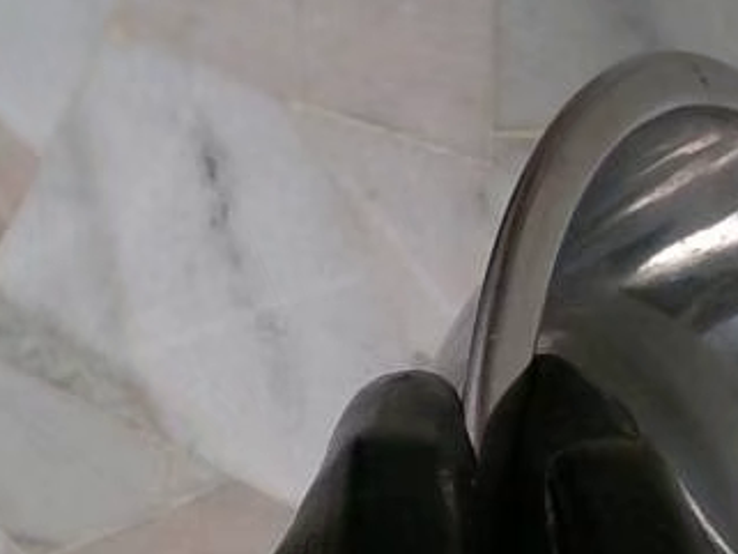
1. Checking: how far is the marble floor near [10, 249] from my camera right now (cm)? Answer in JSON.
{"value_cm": 90.4}
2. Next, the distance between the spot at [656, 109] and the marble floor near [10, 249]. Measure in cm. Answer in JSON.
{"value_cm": 86.5}
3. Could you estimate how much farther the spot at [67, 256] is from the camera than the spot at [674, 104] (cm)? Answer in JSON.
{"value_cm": 77.3}
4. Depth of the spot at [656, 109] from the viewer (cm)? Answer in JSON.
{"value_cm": 12.7}
